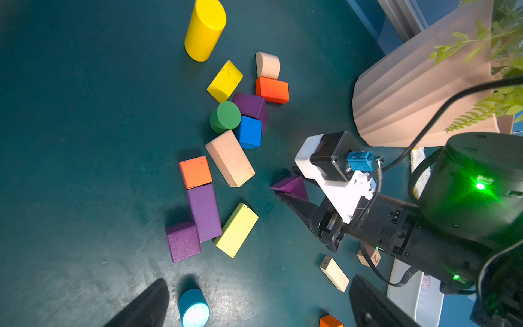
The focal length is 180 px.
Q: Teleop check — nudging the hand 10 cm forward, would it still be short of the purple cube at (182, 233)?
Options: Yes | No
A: No
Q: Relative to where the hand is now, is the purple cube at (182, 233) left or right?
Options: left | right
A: left
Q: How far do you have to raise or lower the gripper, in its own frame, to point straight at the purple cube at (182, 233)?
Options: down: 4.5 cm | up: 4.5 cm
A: down: 4.5 cm
